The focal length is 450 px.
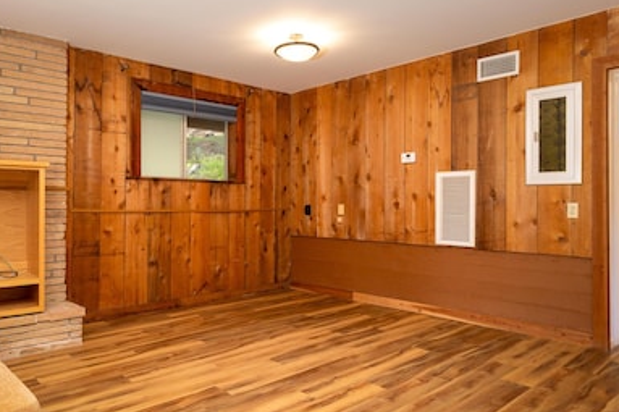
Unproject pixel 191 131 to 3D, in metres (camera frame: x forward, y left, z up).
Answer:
(5.13, 1.39, 0.87)

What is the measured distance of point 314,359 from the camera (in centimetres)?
330

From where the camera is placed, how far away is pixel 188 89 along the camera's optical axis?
4.99 m

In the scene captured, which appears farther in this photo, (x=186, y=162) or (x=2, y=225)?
(x=186, y=162)

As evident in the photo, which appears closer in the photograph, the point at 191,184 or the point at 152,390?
the point at 152,390

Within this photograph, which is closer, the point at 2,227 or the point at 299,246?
the point at 2,227

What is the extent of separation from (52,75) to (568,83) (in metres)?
4.44

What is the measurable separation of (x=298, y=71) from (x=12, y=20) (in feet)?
9.27

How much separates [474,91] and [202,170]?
9.85 feet

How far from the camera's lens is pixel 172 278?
16.0 ft

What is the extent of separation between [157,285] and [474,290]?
10.5 feet

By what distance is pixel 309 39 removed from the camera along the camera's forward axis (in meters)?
4.09

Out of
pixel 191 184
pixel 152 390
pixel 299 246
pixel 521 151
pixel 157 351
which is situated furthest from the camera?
pixel 299 246

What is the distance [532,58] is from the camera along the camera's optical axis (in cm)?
407

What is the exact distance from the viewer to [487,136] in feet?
14.2

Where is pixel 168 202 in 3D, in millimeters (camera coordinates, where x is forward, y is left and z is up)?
(4873, 1572, 39)

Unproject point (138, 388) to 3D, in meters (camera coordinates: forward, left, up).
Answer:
(2.68, 1.05, -1.10)

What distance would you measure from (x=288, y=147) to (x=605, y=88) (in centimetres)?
353

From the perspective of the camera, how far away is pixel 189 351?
339 centimetres

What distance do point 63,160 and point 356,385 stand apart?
3169mm

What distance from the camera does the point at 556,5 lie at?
3553 millimetres

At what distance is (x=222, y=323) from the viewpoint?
4209 millimetres

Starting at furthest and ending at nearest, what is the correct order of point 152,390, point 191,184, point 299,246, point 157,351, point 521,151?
point 299,246 > point 191,184 > point 521,151 > point 157,351 > point 152,390
